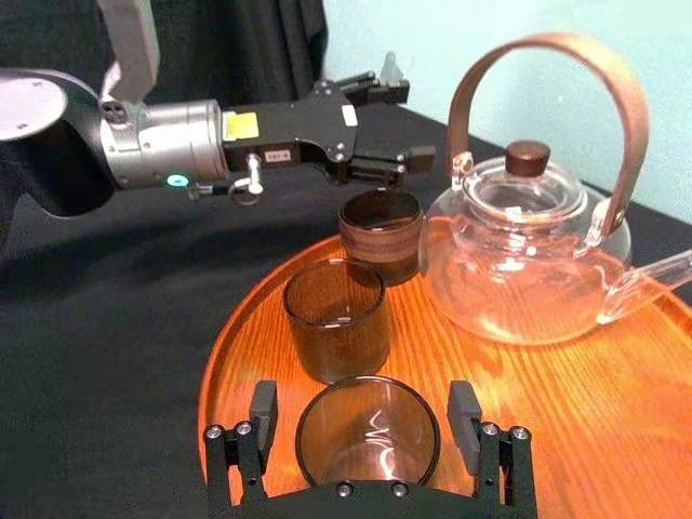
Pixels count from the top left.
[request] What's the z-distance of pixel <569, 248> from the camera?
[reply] The estimated depth of pixel <569, 248> from the camera is 10.3 in.
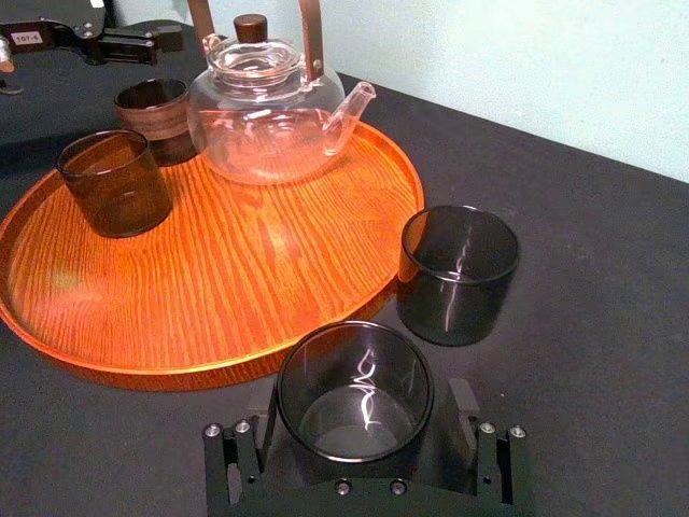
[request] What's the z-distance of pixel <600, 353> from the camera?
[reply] The estimated depth of pixel <600, 353> from the camera is 10.0 in.
